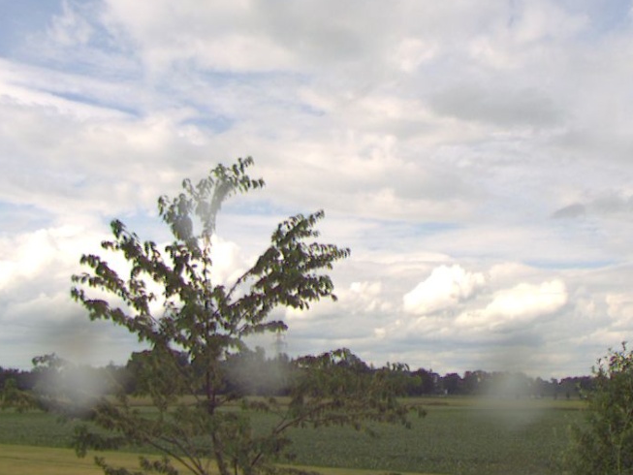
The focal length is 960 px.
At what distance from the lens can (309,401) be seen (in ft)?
42.9

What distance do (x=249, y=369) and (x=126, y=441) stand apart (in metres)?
1.97

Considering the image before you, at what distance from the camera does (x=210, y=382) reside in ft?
45.0

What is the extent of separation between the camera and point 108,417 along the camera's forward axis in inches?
557

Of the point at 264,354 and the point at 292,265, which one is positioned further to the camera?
the point at 292,265

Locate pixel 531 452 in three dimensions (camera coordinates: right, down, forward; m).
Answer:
(16.55, 15.86, 72.89)

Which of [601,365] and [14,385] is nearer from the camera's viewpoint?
[14,385]

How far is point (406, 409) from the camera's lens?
499 inches

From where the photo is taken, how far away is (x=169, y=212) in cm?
1258

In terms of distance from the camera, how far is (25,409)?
14.6 m

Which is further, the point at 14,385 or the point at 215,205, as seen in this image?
the point at 14,385

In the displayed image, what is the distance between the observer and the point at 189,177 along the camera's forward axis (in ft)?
40.4

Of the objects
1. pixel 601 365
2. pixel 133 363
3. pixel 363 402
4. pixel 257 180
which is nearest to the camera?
pixel 257 180

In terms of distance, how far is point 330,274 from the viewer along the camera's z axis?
39.5 feet

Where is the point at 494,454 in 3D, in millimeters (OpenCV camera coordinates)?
(13597, 15782, 71923)

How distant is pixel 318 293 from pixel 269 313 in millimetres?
980

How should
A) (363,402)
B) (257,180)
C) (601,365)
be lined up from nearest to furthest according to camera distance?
(257,180) < (363,402) < (601,365)

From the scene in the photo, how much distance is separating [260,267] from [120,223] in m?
1.99

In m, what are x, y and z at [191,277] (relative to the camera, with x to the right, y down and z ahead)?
(-1.76, 0.55, 13.52)

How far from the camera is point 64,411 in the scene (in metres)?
12.5

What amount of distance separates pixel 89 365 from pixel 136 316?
1.29 m

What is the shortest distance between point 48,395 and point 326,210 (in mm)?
4820

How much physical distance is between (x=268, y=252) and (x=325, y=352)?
93.4 inches
